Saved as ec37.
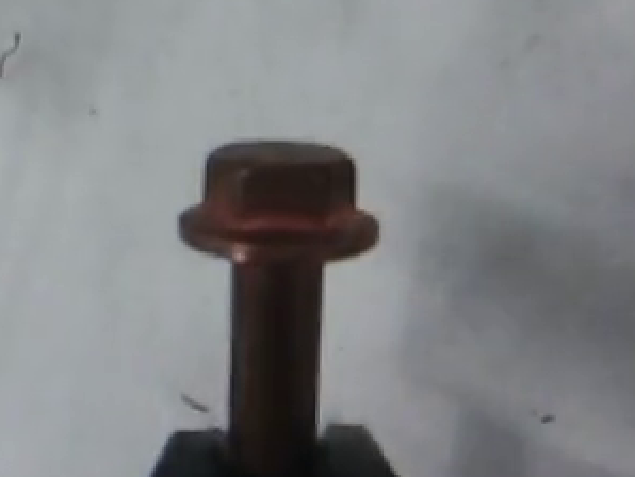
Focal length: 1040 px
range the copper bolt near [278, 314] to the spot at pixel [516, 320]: 5 centimetres.
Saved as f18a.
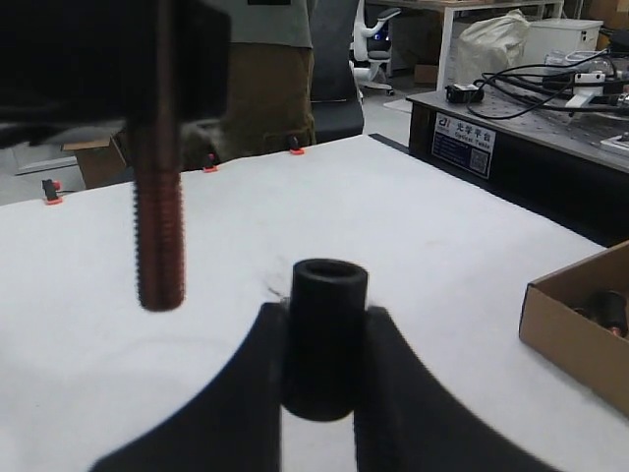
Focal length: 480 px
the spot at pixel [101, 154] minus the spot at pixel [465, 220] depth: 161 centimetres.
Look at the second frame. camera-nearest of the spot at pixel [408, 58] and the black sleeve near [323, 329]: The black sleeve near [323, 329].
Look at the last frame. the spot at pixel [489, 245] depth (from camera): 48 centimetres.
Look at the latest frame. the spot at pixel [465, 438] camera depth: 7 centimetres.
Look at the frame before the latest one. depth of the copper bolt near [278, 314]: 10 centimetres.
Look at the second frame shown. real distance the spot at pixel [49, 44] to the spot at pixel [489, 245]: 46 centimetres.
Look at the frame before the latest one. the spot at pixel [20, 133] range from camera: 17 centimetres.
